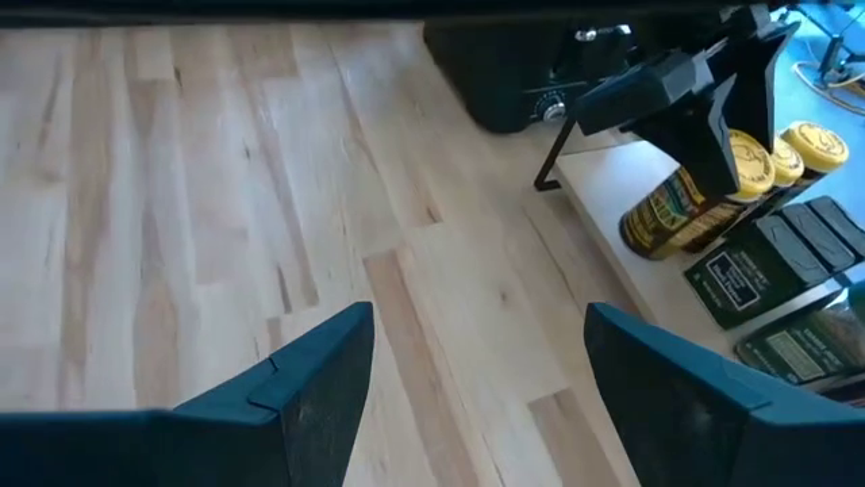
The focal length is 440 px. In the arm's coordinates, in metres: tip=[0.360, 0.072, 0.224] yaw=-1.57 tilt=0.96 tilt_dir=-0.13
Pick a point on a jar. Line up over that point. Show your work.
Jar: at (672, 214)
Where the gripper would land: (394, 459)
Gap right in the image: about 0.202 m
Gap up in the image: about 0.168 m
Image right, in the arm's axes = (cos(yaw), sin(yaw)) = (cos(-1.57), sin(-1.57)) = (0.001, -1.000)
Image up, in the arm's axes = (-sin(yaw), cos(yaw)) = (1.000, 0.001)
Move = gap right * image right + gap up * image up = 0.202 * (0.001, -1.000) + 0.168 * (1.000, 0.001) = (0.168, -0.202) m
New position = tip + move = (0.360, 0.072) + (0.168, -0.202) = (0.528, -0.130) m
Distance to move = sqrt(0.168^2 + (-0.202)^2) = 0.263 m
Lined up to begin with (within 0.02 m)? 0.263 >= 0.02, so no
